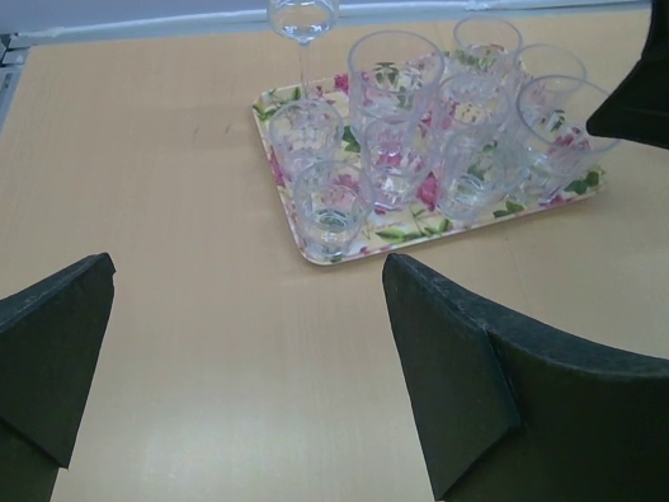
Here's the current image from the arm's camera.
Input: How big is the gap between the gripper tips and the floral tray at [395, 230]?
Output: Measured from the fingertips, the floral tray is 0.320 metres away.
